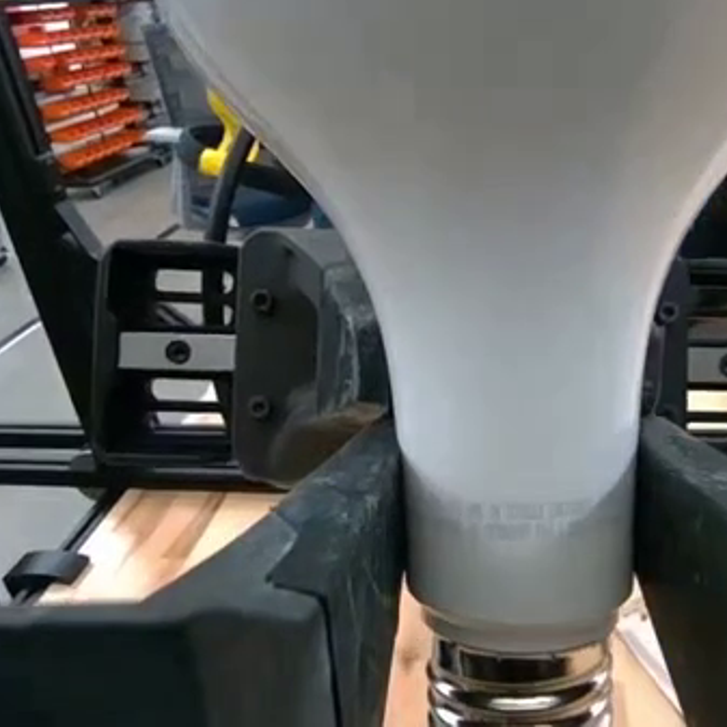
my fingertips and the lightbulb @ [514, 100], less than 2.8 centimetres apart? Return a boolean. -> False
